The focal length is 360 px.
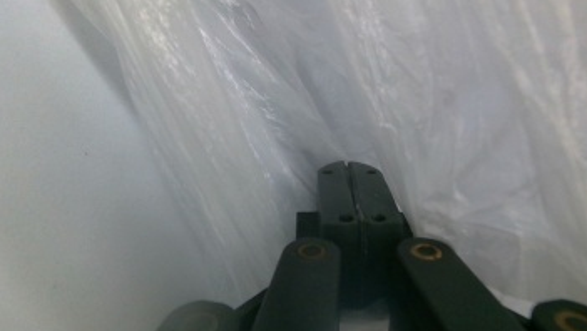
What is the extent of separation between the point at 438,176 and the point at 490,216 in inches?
0.91

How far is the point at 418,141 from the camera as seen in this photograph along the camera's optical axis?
124 mm

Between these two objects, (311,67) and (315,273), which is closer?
(315,273)

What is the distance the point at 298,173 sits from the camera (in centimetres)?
12.1

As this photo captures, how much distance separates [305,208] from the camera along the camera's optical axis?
11.9 centimetres

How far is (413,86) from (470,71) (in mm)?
21

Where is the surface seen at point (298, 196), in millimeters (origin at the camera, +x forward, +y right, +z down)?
(120, 2, 10)

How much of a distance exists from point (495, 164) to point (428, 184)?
0.96 inches

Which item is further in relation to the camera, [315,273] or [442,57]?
[442,57]

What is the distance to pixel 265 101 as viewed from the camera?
12.0 centimetres

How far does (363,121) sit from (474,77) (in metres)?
0.043

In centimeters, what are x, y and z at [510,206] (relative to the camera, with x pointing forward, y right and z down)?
(12.2, 7.6, 1.4)

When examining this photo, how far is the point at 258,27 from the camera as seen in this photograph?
122mm

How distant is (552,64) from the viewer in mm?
123

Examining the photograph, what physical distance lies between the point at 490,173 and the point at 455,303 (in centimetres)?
8.1

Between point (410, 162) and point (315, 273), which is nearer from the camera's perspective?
point (315, 273)

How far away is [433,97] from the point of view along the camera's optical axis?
12.6 centimetres

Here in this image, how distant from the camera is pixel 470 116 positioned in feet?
0.411

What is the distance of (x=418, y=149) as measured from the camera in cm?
12.3

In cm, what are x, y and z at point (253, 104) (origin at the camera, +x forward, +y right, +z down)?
(11.9, -1.3, -2.0)

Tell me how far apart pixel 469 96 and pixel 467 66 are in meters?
0.011
